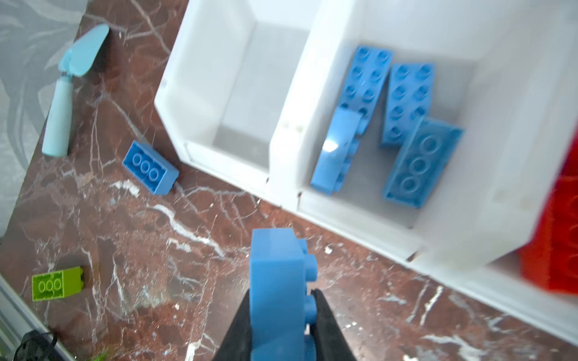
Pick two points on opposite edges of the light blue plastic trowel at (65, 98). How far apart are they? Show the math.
Actual span ≈ 18.3 cm
Opposite edges: (47, 154), (89, 31)
Span in the image = √((89 - 47)² + (154 - 31)²) = 130 px
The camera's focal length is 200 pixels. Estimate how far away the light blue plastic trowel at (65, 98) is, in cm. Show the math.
Depth = focal length · actual span / span in the image = 200 · 18.3 / 130 = 28.2 cm
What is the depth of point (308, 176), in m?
0.172
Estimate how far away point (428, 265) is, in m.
0.141
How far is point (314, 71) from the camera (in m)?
0.133
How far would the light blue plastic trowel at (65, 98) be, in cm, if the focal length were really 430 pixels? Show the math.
Depth = focal length · actual span / span in the image = 430 · 18.3 / 130 = 60.5 cm
